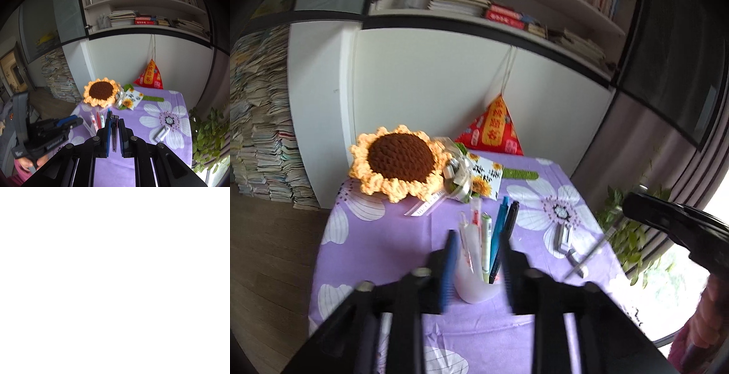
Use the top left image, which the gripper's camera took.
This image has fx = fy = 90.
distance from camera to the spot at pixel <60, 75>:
1036 millimetres
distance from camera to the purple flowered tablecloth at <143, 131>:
313 millimetres
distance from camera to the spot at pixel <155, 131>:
301 millimetres
